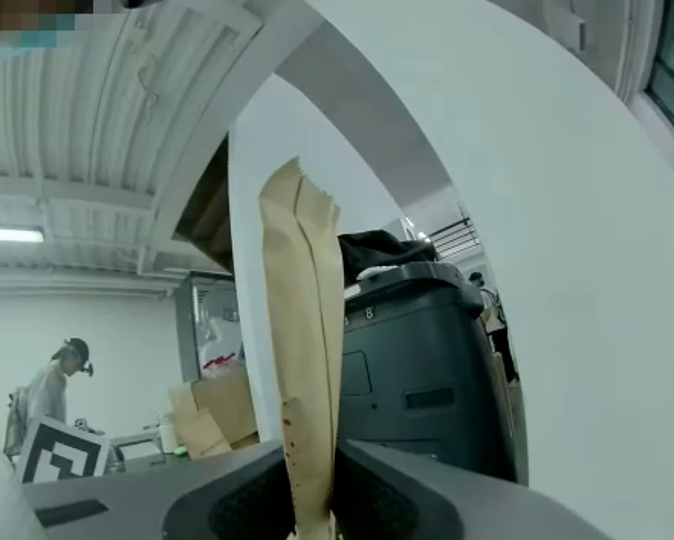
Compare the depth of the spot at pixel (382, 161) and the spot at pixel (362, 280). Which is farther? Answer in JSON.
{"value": "spot at pixel (382, 161)"}
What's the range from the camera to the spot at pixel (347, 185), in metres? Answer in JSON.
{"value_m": 2.13}
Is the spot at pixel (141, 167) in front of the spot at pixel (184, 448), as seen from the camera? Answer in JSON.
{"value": false}
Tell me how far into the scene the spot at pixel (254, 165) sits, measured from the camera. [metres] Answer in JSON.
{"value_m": 1.21}
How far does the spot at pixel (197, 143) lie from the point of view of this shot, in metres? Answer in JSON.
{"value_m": 1.34}
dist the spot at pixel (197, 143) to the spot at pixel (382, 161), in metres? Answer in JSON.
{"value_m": 4.48}
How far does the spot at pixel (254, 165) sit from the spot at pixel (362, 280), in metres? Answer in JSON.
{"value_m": 1.03}
